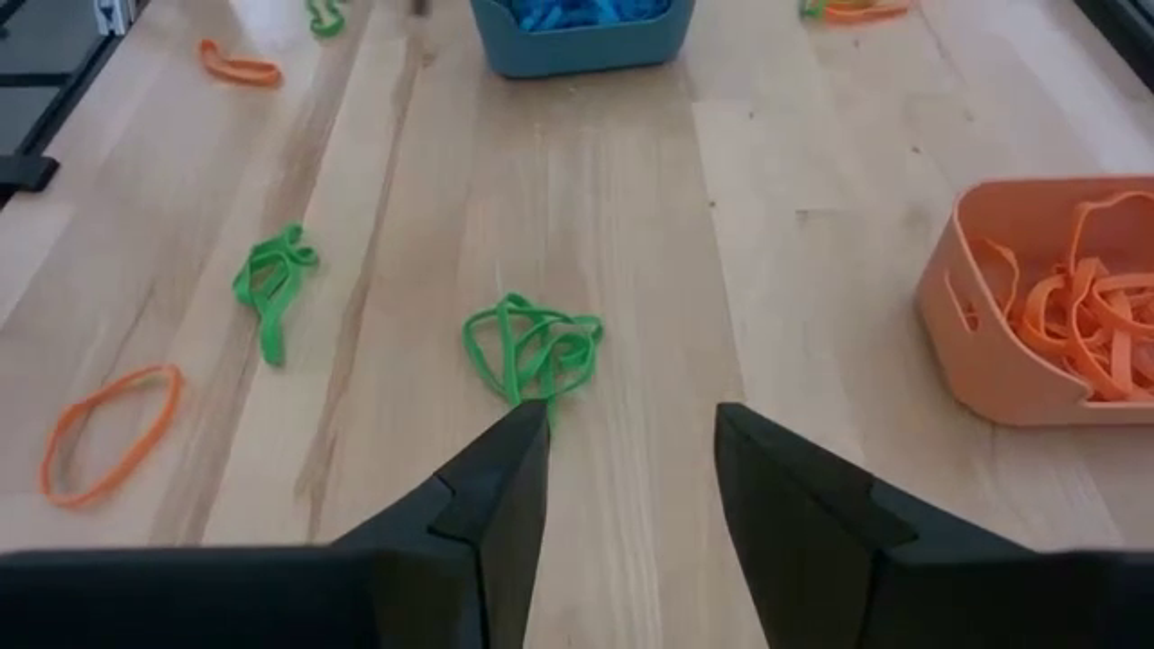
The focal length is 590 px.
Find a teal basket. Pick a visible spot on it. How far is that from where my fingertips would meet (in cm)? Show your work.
Where the fingertips would meet: at (636, 424), depth ≈ 10.9 cm
Teal basket: at (527, 54), depth ≈ 37.7 cm
Forward = object depth - fingertip depth = 37.7 - 10.9 = 26.8 cm
Right of the fingertips ≈ -4.5 cm
Down from the fingertips ≈ -19.3 cm
Total distance = √(forward² + right² + down²) = √(26.8² + (-4.5)² + (-19.3)²) = 33.3 cm
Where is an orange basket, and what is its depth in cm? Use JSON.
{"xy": [1016, 213], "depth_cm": 26.4}
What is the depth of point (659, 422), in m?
0.264
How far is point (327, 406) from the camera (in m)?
0.271
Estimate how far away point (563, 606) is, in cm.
22.4
